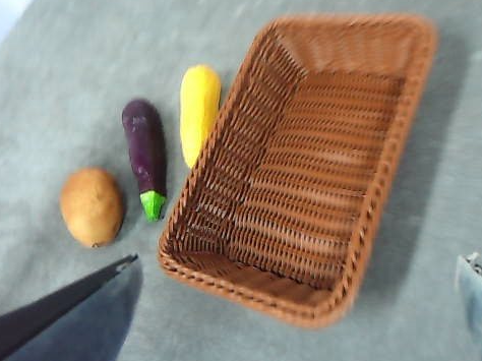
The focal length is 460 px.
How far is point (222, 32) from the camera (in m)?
0.615
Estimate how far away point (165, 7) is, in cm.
68.7
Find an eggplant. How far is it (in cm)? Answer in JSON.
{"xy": [140, 117], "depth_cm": 54.1}
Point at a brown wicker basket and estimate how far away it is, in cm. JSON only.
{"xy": [272, 227], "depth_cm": 44.3}
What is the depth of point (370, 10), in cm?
53.7
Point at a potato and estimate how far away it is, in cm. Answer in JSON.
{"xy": [91, 196], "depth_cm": 48.6}
